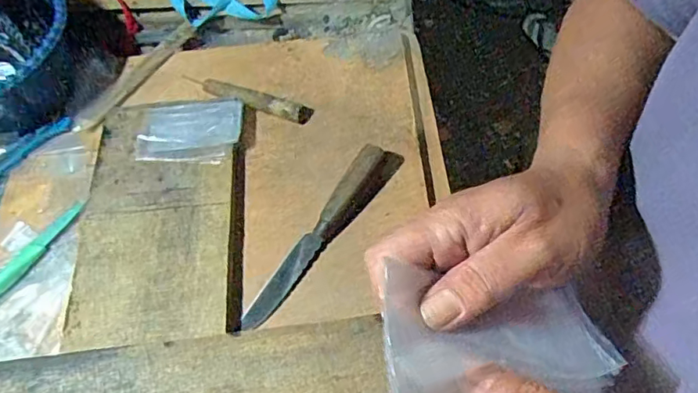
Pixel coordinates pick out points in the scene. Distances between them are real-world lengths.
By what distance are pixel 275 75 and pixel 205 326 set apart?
1.134 ft

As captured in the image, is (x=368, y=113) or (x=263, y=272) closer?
(x=263, y=272)

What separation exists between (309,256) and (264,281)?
54 mm

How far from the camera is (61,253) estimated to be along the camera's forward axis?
593 millimetres

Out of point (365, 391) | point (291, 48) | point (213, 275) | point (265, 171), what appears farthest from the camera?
point (291, 48)

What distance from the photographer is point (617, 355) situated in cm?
24.9

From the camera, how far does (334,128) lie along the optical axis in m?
0.660

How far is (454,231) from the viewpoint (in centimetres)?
25.2

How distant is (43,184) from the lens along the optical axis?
2.108ft

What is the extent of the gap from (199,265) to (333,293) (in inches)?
5.59

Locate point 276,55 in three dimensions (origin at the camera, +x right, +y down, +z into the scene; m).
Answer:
(-0.099, -0.191, 0.729)

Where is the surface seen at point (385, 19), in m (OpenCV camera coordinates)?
(0.053, -0.259, 0.786)

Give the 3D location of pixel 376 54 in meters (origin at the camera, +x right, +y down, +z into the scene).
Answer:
(0.038, -0.192, 0.725)

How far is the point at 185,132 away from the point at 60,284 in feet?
0.707

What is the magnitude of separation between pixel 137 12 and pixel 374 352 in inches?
24.07

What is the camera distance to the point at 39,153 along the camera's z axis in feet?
2.161

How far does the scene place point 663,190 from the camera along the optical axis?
0.283 metres

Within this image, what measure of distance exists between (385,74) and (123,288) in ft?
1.343

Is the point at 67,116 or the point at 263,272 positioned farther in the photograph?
the point at 67,116

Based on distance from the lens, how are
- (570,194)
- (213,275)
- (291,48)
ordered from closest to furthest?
(570,194) < (213,275) < (291,48)

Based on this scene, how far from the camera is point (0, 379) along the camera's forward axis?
0.463 meters

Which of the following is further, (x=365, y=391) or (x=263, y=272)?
(x=263, y=272)

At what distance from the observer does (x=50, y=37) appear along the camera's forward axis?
64.4 centimetres
